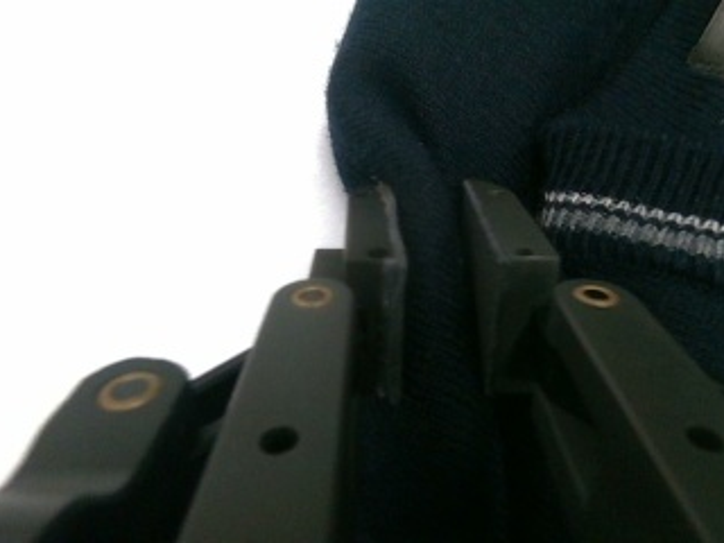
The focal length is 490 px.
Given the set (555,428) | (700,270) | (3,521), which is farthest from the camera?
(700,270)

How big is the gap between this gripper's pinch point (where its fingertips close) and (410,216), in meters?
0.008

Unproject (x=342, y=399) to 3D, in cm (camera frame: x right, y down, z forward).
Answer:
(-0.2, 1.6, 6.1)

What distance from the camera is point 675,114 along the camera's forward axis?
0.122m

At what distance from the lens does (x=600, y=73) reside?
0.135m

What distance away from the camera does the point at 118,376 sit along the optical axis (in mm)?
69

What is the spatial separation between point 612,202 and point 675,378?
61 millimetres

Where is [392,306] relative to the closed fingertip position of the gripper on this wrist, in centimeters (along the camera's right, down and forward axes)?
(-0.6, 1.1, -1.9)

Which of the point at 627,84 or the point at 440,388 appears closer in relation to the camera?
the point at 440,388

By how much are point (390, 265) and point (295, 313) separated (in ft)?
0.062

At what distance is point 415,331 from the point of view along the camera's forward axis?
9.6 cm

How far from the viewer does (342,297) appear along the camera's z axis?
0.269 ft

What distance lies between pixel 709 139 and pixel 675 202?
25 millimetres

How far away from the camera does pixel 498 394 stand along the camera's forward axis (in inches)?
3.64

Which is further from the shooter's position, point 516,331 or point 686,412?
point 516,331

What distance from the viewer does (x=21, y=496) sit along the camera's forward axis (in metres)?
0.048

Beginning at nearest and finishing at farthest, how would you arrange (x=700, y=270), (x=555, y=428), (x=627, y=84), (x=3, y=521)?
(x=3, y=521) < (x=555, y=428) < (x=700, y=270) < (x=627, y=84)

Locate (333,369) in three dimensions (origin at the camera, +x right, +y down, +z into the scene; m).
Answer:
(-0.004, 0.013, 0.066)

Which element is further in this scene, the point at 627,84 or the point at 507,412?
the point at 627,84

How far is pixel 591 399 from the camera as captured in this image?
2.54 inches

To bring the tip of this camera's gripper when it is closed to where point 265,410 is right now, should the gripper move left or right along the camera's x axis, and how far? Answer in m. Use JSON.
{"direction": "left", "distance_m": 0.023}

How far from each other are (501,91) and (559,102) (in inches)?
0.75

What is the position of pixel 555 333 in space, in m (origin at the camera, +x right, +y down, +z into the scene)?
(0.032, 0.010, 0.078)

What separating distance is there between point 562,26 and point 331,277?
96mm

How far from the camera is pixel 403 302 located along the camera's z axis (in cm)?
8.9

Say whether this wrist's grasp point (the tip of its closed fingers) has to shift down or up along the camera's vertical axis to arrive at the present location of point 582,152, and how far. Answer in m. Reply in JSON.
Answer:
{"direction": "up", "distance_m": 0.025}
